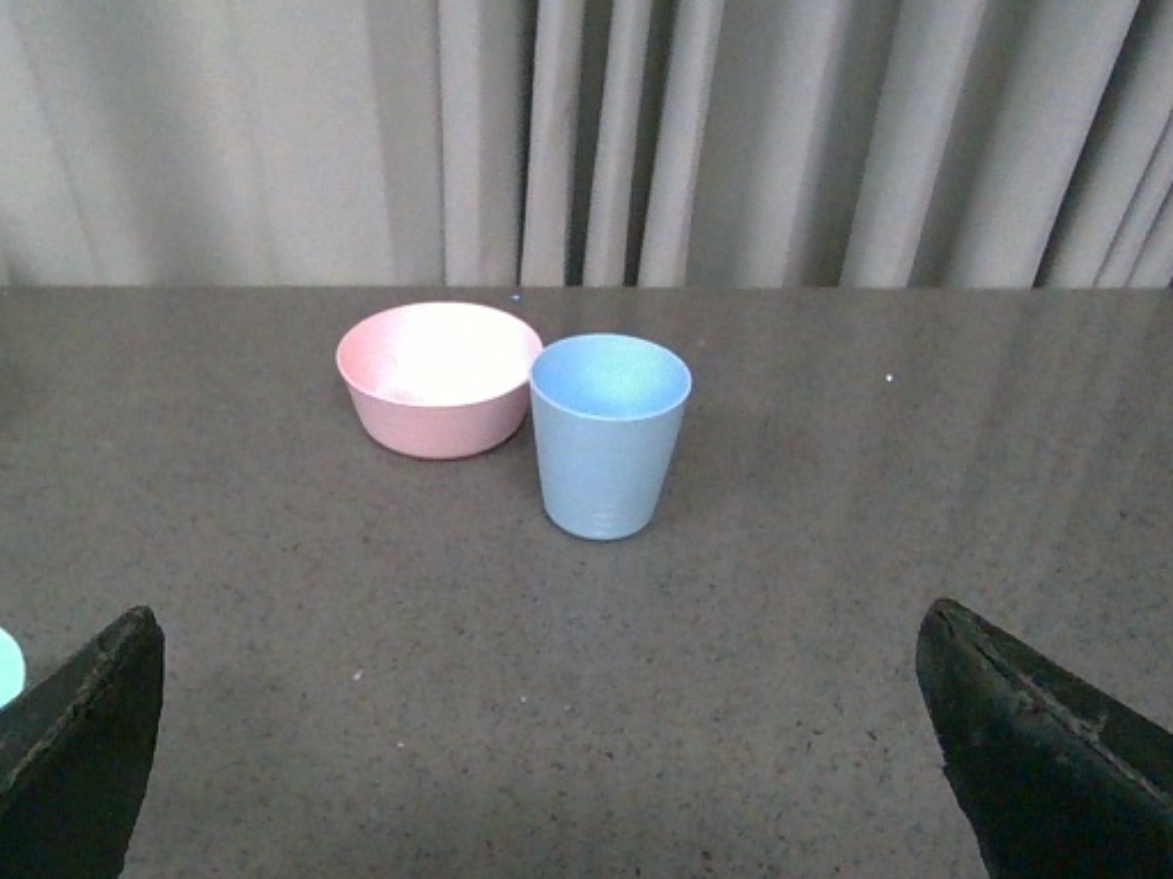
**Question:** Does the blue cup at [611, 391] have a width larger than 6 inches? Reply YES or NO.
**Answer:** NO

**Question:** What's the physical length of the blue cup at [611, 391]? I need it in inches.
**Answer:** Maybe 4.1 inches.

